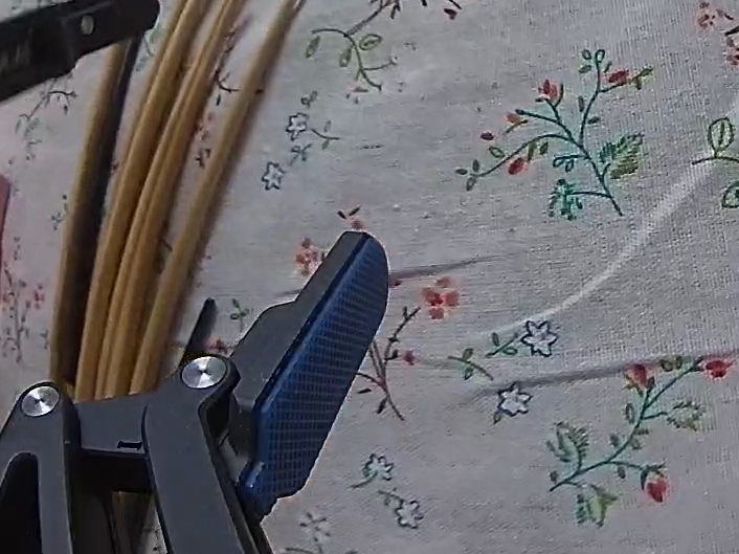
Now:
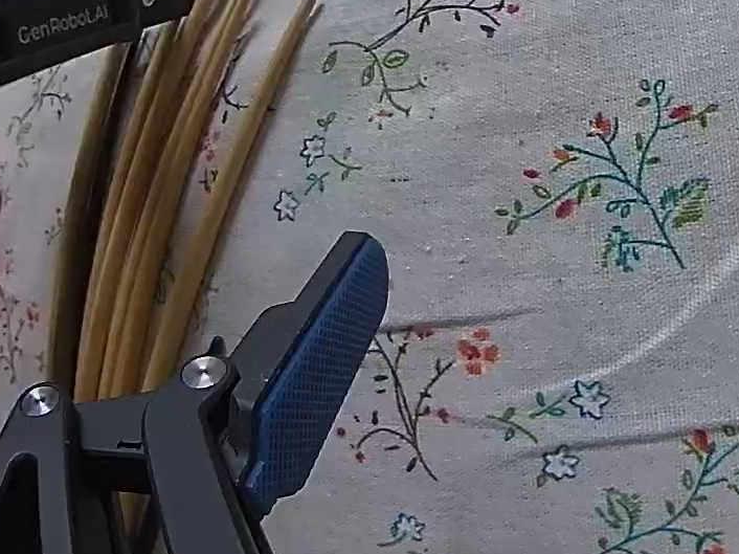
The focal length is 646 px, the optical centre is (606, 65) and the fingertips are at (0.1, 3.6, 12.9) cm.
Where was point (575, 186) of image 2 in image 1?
[525, 146]
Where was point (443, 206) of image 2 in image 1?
[410, 168]
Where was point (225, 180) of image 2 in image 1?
[217, 158]
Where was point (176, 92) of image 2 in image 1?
[173, 82]
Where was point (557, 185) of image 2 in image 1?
[510, 145]
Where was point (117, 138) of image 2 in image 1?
[120, 127]
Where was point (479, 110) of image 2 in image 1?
[443, 82]
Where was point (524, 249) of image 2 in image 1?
[481, 203]
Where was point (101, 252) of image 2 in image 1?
[104, 231]
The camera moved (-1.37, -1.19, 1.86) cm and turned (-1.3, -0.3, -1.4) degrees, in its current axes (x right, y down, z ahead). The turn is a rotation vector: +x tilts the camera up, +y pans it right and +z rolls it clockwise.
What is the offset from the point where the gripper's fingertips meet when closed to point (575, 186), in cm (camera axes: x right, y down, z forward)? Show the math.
Same point in image 1: (525, 146)
Lens distortion: small
With the camera's turn undone = (525, 146) rotated by (1.3, 0.3, 1.4) degrees = (527, 129)
Parallax in y = 129 - 186 = -57 px
Pixels from centre = 129 - 65 = 64 px
Depth = (focal length * move down - pixels from centre * move ahead) / parallax = (646 * (-1.19) - 64 * 1.86) / (-57) = (-768.74 - 119.04) / (-57) = -887.78 / (-57) = 15.6 cm
Right of the camera = (x - centre x) * depth / focal length = (575 - 606) * 15.6 / 646 = -0.7 cm
Down from the camera = (y - centre y) * depth / focal length = (186 - 65) * 15.6 / 646 = 2.9 cm
Offset = (right, down, depth) - fingertips = (-0.7, 2.9, 15.6) - (0.1, 3.6, 12.9) = (-0.8, -0.7, 2.7) cm
Would closing now pinch that exact spot? no
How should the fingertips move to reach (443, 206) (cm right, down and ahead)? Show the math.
Same point in image 1: (410, 168)
Lens distortion: small
With the camera's turn undone = (410, 168) rotated by (1.3, 0.3, 1.4) degrees = (412, 148)
Parallax in y = 148 - 206 = -58 px
Pixels from centre = 148 - 65 = 83 px
Depth = (focal length * move down - pixels from centre * move ahead) / parallax = (646 * (-1.19) - 83 * 1.86) / (-58) = (-768.74 - 154.38) / (-58) = -923.12 / (-58) = 15.9 cm
Right of the camera: about -4.2 cm
Down from the camera: about 3.6 cm
Offset = (right, down, depth) - fingertips = (-4.2, 3.6, 15.9) - (0.1, 3.6, 12.9) = (-4.3, 0.0, 3.0) cm
Would closing now pinch that exact spot? no
